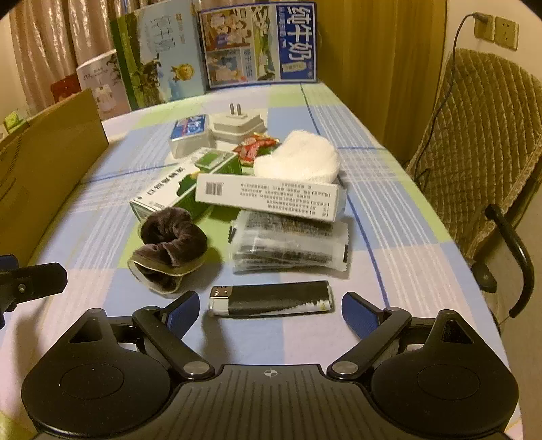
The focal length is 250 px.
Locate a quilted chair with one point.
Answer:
(481, 142)

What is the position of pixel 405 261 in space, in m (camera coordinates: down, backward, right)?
(0.023, -0.187, 0.111)

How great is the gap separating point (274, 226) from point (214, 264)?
5.8cm

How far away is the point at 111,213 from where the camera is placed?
261mm

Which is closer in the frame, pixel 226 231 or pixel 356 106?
pixel 226 231

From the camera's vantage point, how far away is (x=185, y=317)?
0.112m

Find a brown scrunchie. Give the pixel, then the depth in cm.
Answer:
(169, 249), 16.6 cm

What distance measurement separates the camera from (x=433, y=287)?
16.7 cm

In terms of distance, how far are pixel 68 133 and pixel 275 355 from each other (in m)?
0.423

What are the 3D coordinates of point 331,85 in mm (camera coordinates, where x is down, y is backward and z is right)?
(-448, -652, 184)

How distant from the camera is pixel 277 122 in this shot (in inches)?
15.33

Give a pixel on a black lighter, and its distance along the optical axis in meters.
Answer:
(271, 300), 0.164 meters

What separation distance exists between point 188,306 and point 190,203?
13.1 cm

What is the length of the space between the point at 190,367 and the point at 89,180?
39.7cm

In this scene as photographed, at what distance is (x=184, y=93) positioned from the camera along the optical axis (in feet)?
1.766

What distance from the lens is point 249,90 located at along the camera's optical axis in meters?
0.539

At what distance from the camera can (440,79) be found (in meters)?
0.613

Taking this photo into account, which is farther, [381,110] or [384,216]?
[381,110]

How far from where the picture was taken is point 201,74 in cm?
51.2

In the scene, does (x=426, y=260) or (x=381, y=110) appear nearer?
(x=426, y=260)

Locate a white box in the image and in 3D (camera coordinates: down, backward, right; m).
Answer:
(268, 196), at (-0.029, -0.193, -0.002)
